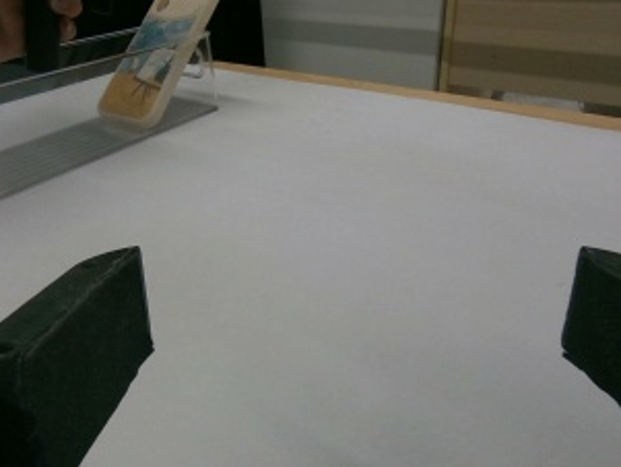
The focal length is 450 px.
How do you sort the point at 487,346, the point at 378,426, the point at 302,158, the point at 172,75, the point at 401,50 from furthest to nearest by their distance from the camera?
1. the point at 401,50
2. the point at 172,75
3. the point at 302,158
4. the point at 487,346
5. the point at 378,426

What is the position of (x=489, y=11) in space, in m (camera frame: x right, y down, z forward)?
(0.530, -0.655, 1.313)

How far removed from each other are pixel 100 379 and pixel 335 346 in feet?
0.42

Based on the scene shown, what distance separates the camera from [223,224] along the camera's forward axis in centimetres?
27.9

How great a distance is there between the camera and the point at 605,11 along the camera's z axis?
1.15 m

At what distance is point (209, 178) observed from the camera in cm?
33.2

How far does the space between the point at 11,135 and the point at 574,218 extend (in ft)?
1.26

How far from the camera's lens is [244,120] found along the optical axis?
43.3cm

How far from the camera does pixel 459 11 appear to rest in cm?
136.3

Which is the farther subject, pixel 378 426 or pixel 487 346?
pixel 487 346

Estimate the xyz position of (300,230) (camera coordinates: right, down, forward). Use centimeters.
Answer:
(-0.6, -0.2, 26.8)

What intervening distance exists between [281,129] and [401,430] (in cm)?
30.7

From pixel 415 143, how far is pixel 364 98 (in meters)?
0.13

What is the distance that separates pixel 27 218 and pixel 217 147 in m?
0.15

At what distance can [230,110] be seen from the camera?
464 mm

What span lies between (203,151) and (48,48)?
0.467ft

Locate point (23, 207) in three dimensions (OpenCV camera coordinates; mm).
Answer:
(-200, -18, 312)

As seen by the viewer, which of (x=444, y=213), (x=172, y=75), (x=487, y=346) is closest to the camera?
(x=487, y=346)

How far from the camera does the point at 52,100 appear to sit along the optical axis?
347 millimetres

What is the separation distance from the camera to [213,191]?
0.32 m

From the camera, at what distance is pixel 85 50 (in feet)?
1.34

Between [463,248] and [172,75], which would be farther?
[172,75]

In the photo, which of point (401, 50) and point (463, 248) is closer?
point (463, 248)
